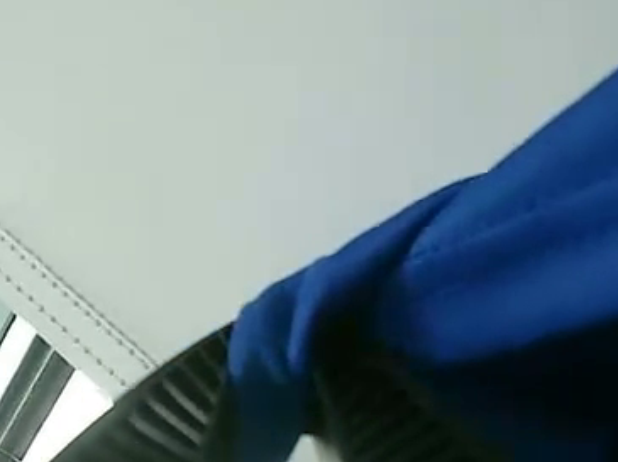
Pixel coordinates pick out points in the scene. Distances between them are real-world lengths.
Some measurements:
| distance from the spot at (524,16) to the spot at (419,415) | 41.6 centimeters |
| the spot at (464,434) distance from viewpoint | 9.9 centimeters |
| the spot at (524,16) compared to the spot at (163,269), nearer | the spot at (524,16) |
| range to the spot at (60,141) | 62.2 centimeters |
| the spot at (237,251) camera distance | 58.7 centimeters |
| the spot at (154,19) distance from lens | 56.4 centimeters |
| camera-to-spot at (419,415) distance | 10.5 centimeters |
